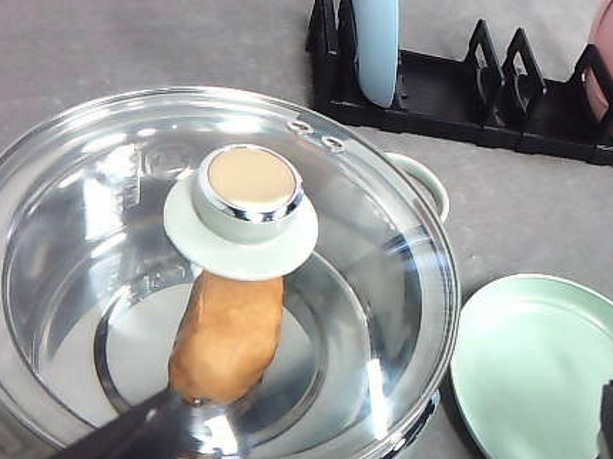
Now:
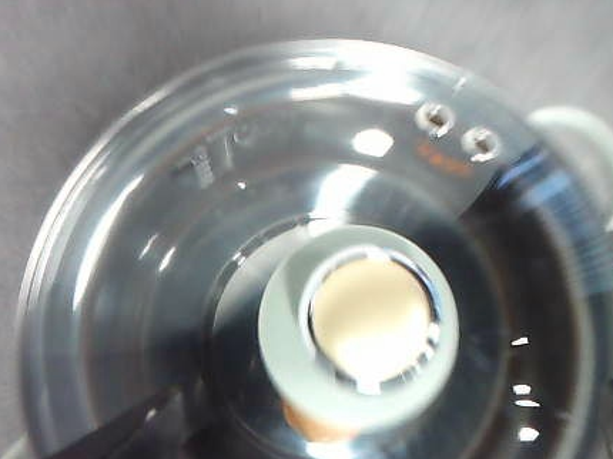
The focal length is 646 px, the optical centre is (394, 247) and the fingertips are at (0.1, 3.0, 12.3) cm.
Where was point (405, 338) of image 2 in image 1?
[278, 191]
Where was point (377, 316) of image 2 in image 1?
[256, 177]
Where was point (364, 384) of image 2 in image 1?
[249, 212]
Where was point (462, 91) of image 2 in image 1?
[317, 115]
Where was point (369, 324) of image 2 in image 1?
[251, 181]
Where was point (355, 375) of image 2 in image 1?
[242, 207]
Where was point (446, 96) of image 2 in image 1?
[306, 115]
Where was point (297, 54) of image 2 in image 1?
[197, 88]
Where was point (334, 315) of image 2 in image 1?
[224, 175]
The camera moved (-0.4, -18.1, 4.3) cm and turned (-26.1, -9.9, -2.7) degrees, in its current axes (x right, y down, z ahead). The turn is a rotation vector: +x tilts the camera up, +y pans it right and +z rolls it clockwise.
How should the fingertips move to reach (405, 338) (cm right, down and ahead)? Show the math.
Match in image 1: (278, 191)
Lens distortion: small
Corrected for the turn = (278, 191) rotated by (26.1, 9.9, 2.7) degrees = (394, -142)
Parallax in y = -142 - 338 = -480 px
Pixels from centre = -142 - 247 = -389 px
Depth = (focal length × move down - pixels from centre × move ahead) / parallax = (646 × (-18.1) - (-389) × 4.3) / (-480) = (-11692.6 - (-1672.7)) / (-480) = -10019.9 / (-480) = 20.9 cm
Right of the camera = (x - centre x) × depth / focal length = (405 - 394) × 20.9 / 646 = 0.4 cm
Down from the camera = (y - centre y) × depth / focal length = (338 - 247) × 20.9 / 646 = 2.9 cm
From the fingertips = (right, down, depth) - fingertips = (0.4, 2.9, 20.9) - (0.1, 3.0, 12.3) = (0.3, -0.1, 8.6) cm
Would the fingertips close on that exact spot? no
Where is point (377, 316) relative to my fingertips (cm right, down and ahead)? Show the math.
Match in image 1: (256, 177)
Lens distortion: small
Corrected for the turn = (256, 177) rotated by (26.1, 9.9, 2.7) degrees = (369, -161)
Parallax in y = -161 - 316 = -477 px
Pixels from centre = -161 - 247 = -408 px
Depth = (focal length × move down - pixels from centre × move ahead) / parallax = (646 × (-18.1) - (-408) × 4.3) / (-477) = (-11692.6 - (-1754.4)) / (-477) = -9938.2 / (-477) = 20.8 cm
Right of the camera = (x - centre x) × depth / focal length = (377 - 394) × 20.8 / 646 = -0.5 cm
Down from the camera = (y - centre y) × depth / focal length = (316 - 247) × 20.8 / 646 = 2.2 cm
From the fingertips = (right, down, depth) - fingertips = (-0.5, 2.2, 20.8) - (0.1, 3.0, 12.3) = (-0.6, -0.8, 8.5) cm
Would the fingertips close on that exact spot? no
